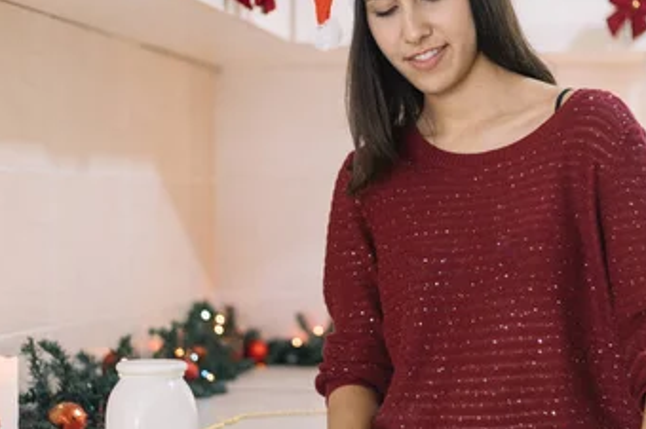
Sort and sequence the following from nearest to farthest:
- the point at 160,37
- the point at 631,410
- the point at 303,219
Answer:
1. the point at 631,410
2. the point at 160,37
3. the point at 303,219

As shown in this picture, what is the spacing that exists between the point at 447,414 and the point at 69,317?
1.01m

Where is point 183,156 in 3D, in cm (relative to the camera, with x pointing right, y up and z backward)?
(-28, 12, -303)

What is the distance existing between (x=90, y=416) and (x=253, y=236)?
1102 mm

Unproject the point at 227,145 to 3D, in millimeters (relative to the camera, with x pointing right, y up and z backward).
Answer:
(-205, 148, -3237)

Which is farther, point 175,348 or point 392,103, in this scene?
point 175,348

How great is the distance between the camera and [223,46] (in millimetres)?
2832

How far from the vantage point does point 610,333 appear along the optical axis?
1538 millimetres

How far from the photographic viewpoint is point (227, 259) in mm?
3228

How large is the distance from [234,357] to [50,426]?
0.97m

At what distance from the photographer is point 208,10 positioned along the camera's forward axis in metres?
2.27

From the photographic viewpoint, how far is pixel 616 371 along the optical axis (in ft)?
5.06

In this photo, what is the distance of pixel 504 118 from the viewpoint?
164 cm

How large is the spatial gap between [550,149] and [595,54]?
50.2 inches

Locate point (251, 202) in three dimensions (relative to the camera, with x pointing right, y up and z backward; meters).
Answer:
(-0.15, 0.03, -3.22)

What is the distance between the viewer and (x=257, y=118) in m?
3.22

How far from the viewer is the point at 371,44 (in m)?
1.70

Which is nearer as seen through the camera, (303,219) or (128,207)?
(128,207)

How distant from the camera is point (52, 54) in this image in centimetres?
237

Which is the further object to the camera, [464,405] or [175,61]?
[175,61]

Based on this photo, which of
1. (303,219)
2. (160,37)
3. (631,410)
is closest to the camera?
(631,410)

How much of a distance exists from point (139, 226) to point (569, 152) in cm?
135

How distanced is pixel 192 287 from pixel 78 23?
0.78 meters
